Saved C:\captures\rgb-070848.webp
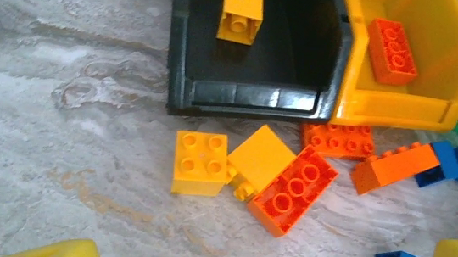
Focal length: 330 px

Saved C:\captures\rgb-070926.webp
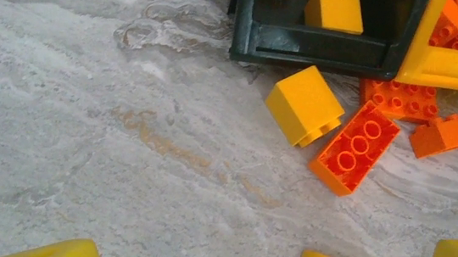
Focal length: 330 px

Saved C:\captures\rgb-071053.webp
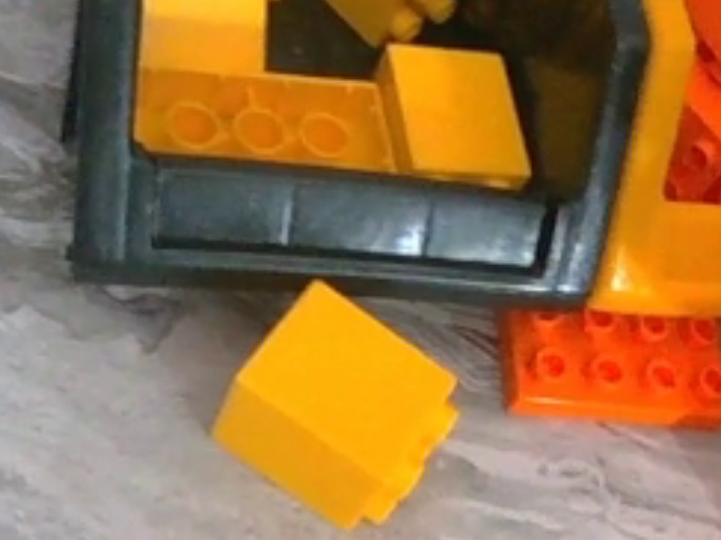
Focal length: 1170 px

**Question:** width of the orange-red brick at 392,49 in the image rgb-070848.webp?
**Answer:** The estimated width of the orange-red brick at 392,49 in the image rgb-070848.webp is 3.9 centimeters.

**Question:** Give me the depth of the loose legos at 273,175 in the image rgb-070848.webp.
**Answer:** The loose legos at 273,175 in the image rgb-070848.webp appears at a camera distance of 22.1 centimeters.

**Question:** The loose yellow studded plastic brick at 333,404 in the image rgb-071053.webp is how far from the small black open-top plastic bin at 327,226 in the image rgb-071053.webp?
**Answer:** The real-world distance between the small black open-top plastic bin at 327,226 in the image rgb-071053.webp and the loose yellow studded plastic brick at 333,404 in the image rgb-071053.webp is approximately 4.1 centimeters.

